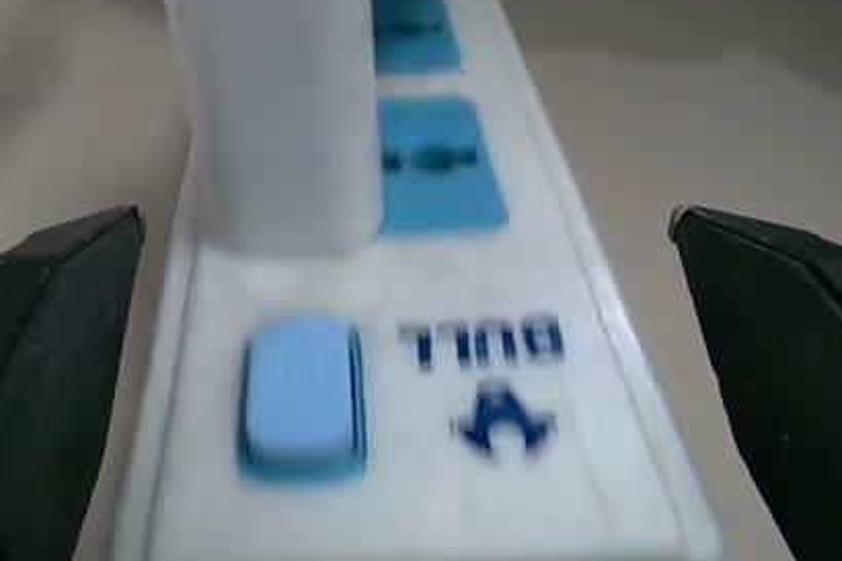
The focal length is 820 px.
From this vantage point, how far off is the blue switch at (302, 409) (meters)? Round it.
0.09
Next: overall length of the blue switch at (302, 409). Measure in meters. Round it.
0.02
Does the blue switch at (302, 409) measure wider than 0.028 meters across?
No.
